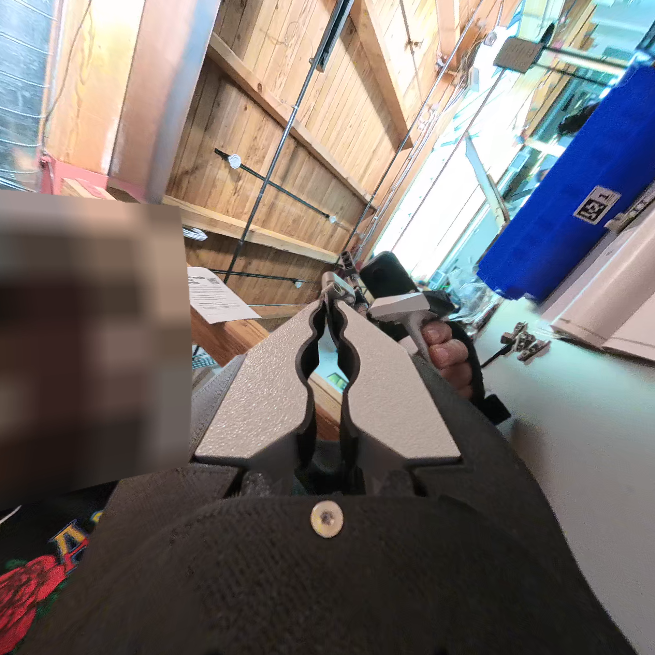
The spot at pixel <313, 119> further away than the spot at pixel <294, 260>? -> nope
How far are the spot at pixel <362, 103> and the spot at pixel <313, 119> from each other? Answer in a sentence. -> They're about 0.99m apart.
Tell me how far it is between the spot at pixel <148, 102> and the spot at pixel <294, 260>. Tell me briefly. -> Straight line: 3.21m.
depth from camera for the spot at pixel <148, 102>
Answer in a sentence. -> Its depth is about 1.51m.
Depth estimate for the spot at pixel <642, 484>, please. Answer in a sentence. -> The depth is 0.10m.
